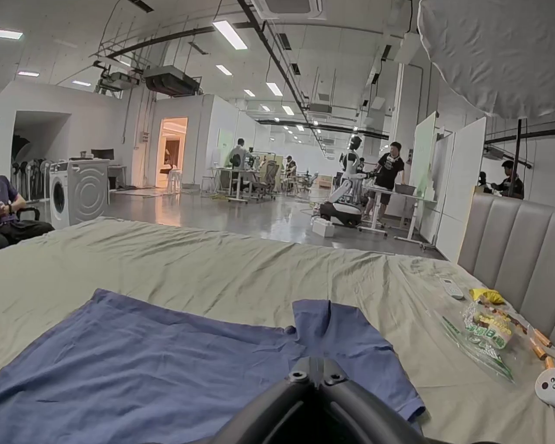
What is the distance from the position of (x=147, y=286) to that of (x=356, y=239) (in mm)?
3081

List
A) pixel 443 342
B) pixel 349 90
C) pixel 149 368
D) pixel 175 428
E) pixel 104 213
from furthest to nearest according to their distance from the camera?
pixel 349 90
pixel 104 213
pixel 443 342
pixel 149 368
pixel 175 428

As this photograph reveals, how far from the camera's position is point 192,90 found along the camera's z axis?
6.784m

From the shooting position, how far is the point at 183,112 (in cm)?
702.1

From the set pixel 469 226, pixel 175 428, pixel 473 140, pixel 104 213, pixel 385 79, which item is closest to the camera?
pixel 175 428

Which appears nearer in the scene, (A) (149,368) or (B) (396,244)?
(A) (149,368)

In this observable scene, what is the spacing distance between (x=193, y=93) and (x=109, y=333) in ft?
26.786

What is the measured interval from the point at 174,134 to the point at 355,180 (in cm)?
610.3

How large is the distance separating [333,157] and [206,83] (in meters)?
4.741

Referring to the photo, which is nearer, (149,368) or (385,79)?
(149,368)

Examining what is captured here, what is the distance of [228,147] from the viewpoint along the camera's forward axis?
303.38 inches

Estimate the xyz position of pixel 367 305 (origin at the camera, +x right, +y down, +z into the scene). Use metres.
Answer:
(0.217, 0.201, 0.545)

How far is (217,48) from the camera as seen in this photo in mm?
6109

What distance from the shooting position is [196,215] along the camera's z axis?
4.223m

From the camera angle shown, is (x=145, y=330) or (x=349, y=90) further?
(x=349, y=90)

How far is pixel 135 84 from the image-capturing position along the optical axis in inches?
245.13

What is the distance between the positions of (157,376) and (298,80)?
8669 mm

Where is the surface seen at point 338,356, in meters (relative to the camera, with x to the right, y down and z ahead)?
(0.098, 0.225, 0.361)

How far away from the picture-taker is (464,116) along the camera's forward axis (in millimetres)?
5194

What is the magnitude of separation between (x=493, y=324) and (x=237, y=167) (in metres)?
6.267

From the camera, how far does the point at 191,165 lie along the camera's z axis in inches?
283.87

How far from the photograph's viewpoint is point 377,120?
6.771 meters

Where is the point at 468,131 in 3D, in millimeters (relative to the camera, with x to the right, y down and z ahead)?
(2228, -1204, 2268)
